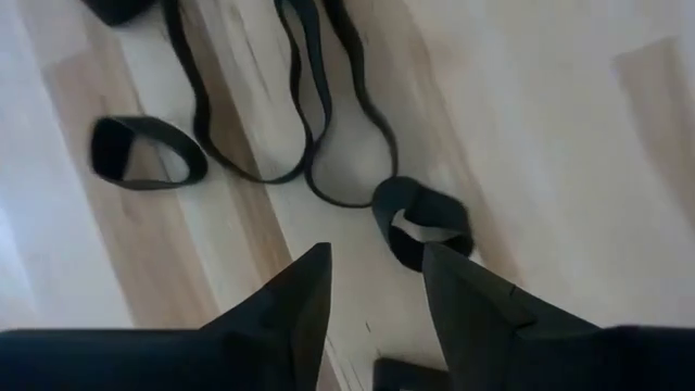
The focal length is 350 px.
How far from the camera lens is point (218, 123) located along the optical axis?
175 millimetres

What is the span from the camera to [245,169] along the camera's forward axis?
17.4 centimetres

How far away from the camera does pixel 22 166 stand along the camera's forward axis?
0.581ft

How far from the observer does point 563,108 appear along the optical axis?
6.74 inches

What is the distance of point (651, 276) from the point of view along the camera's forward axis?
171 millimetres

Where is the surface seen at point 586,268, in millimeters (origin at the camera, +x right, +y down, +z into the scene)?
(117, 35, 172)

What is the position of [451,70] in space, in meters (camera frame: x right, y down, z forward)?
(0.050, -0.063, 0.172)

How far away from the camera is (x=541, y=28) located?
0.561 ft

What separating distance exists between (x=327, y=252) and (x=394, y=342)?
10.0 cm

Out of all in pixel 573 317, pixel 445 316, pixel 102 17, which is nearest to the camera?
pixel 573 317

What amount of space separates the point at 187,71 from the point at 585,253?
217 millimetres

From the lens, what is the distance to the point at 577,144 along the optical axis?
0.171 m

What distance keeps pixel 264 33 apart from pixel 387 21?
0.061m

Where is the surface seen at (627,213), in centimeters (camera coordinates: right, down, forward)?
(13.6, 0.7, 17.1)

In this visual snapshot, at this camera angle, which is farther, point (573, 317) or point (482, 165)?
point (482, 165)

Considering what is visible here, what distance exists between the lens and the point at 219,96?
17.4cm

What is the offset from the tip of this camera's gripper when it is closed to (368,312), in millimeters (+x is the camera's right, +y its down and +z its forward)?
(-1, 37, 65)

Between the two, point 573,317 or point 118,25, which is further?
point 118,25

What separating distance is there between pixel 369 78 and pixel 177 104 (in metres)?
0.097

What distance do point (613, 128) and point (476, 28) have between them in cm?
8.3

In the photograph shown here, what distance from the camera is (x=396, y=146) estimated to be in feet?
0.567

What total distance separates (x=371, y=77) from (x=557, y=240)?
0.122 metres

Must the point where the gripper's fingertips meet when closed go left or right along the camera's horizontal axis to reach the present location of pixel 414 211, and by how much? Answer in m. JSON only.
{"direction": "right", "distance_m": 0.019}

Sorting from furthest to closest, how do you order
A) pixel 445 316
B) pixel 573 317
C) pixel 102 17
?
pixel 102 17
pixel 445 316
pixel 573 317

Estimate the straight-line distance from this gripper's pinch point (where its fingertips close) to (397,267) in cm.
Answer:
6.7

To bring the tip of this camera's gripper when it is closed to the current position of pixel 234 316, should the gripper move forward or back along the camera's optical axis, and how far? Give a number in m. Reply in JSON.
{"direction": "back", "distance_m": 0.048}
